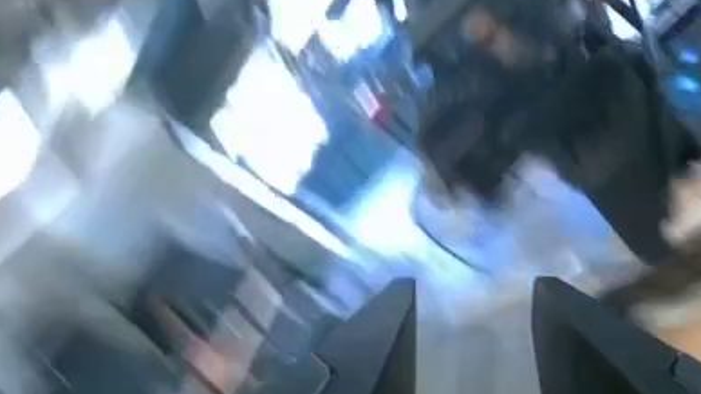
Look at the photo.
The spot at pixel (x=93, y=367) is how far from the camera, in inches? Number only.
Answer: 145.6
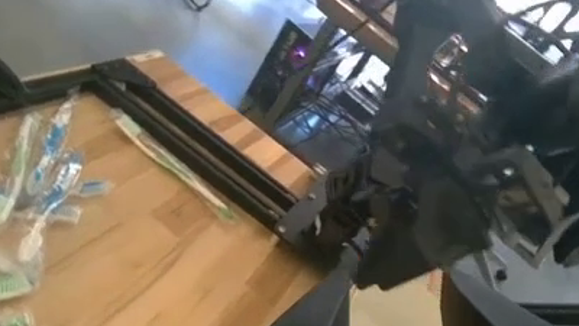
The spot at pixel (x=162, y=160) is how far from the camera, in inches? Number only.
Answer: 24.4
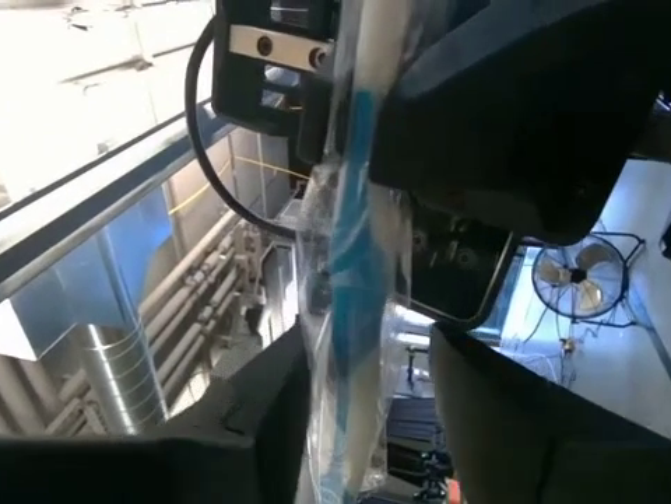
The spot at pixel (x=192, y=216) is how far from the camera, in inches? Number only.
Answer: 134.2
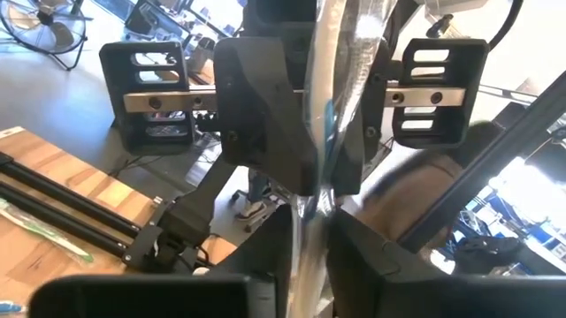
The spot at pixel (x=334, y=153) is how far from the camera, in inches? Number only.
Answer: 3.6
